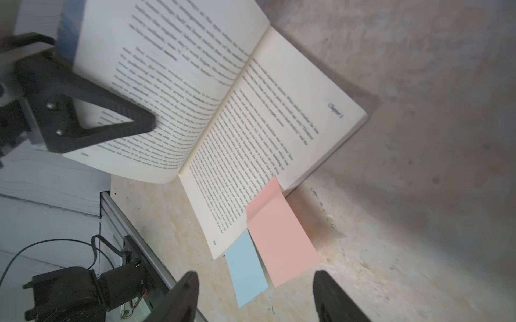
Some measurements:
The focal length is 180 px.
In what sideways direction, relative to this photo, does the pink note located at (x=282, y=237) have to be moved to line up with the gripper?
left

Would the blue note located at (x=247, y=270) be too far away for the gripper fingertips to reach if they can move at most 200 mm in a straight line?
No.

